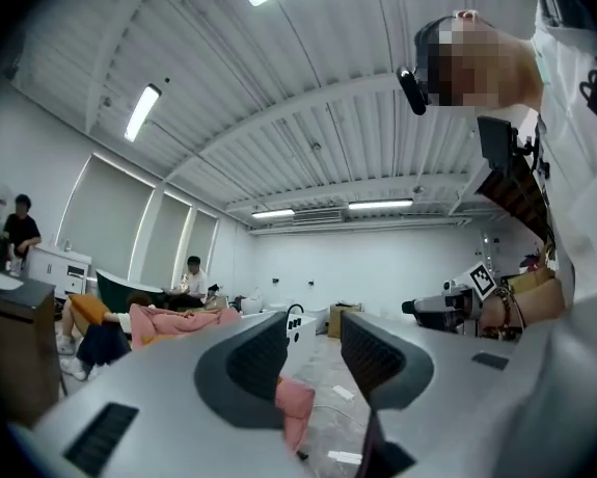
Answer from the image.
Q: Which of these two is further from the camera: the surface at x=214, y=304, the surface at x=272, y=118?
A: surface at x=214, y=304
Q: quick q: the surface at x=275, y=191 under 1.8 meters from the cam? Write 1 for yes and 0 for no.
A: 0
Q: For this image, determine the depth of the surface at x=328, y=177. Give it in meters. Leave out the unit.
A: 2.75
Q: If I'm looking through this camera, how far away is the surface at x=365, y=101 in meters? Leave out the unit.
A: 1.32
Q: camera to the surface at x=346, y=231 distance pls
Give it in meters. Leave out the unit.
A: 4.15
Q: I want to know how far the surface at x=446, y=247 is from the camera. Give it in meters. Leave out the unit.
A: 2.90
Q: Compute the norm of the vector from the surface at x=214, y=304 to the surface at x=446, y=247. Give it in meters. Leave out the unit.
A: 5.22
